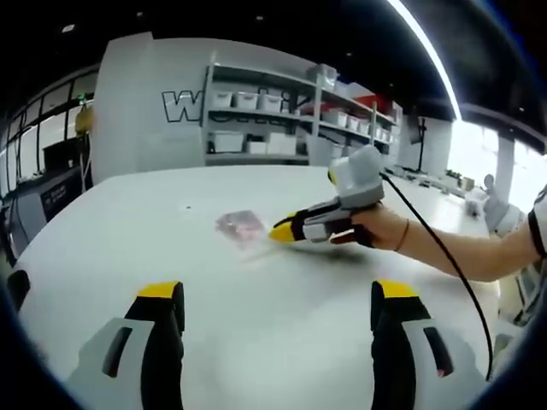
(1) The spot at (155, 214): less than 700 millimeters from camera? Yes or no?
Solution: yes
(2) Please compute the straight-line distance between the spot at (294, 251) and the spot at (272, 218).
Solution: approx. 125 millimeters
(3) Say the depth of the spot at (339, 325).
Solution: approx. 152 millimeters
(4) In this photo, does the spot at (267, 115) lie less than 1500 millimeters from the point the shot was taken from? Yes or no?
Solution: no
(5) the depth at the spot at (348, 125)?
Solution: approx. 2409 millimeters
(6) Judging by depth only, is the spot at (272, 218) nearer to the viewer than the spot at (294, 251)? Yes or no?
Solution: no
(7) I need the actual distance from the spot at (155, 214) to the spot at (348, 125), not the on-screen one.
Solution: approx. 2752 millimeters
